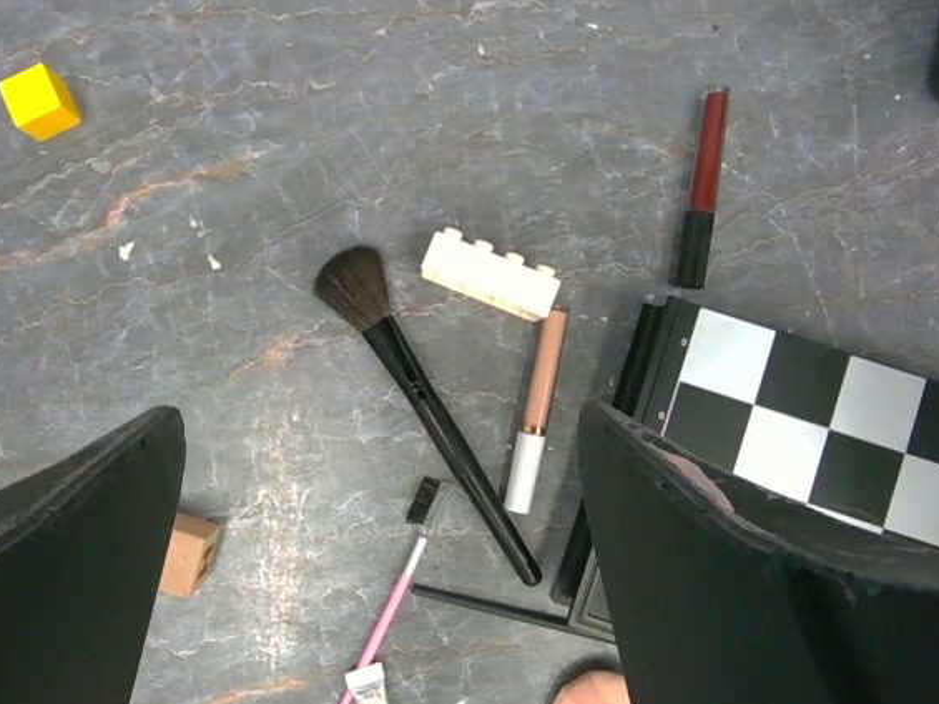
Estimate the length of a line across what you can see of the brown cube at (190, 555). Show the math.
Actual span ~ 3.5 cm
Edges: (180, 596), (199, 521)
Apparent span = sqrt((199 - 180)**2 + (596 - 521)**2) = 77 px
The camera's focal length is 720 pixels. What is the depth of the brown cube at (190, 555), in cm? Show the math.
Depth = focal length * actual span / apparent span = 720 * 3.5 / 77 = 32.7 cm
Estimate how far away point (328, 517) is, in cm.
36.6
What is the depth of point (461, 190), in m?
0.373
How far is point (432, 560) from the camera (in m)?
0.364
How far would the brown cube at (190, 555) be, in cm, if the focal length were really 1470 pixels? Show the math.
Depth = focal length * actual span / apparent span = 1470 * 3.5 / 77 = 66.8 cm
